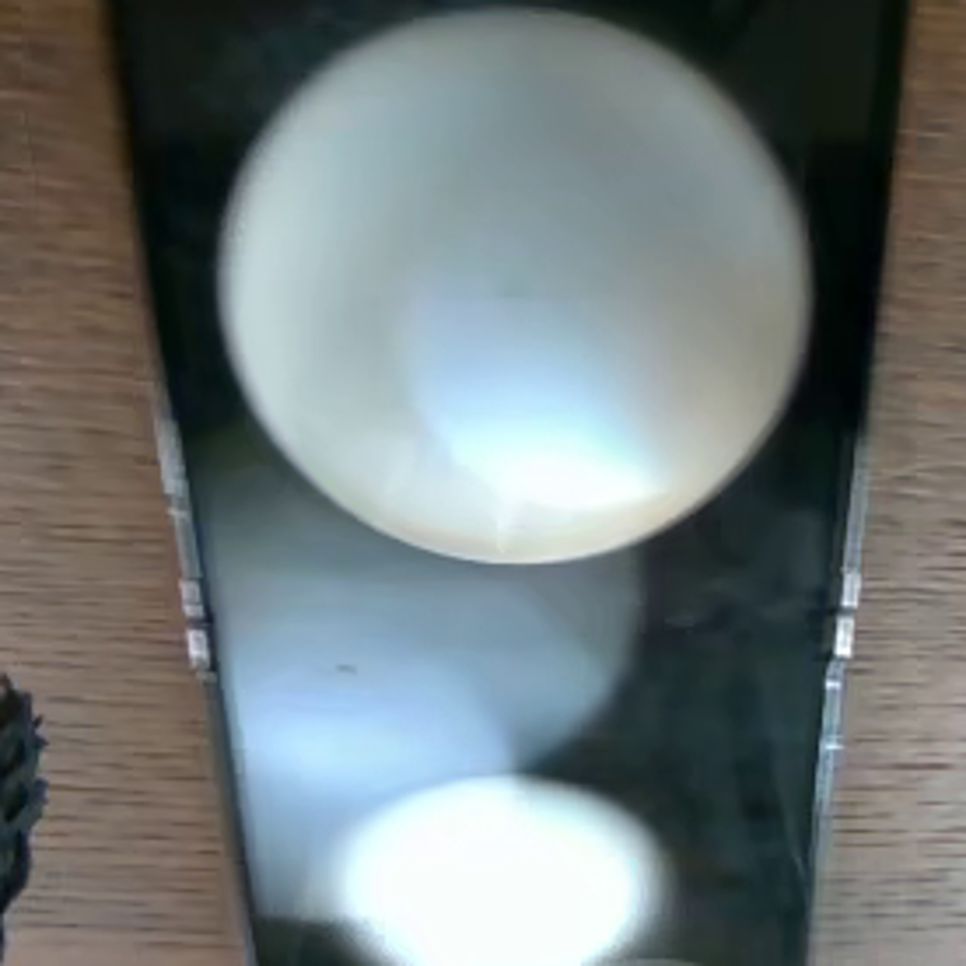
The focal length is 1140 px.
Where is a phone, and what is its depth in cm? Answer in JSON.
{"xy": [530, 736], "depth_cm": 13.1}
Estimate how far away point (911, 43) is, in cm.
11.0
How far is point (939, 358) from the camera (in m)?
0.122
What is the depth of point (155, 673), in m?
0.134
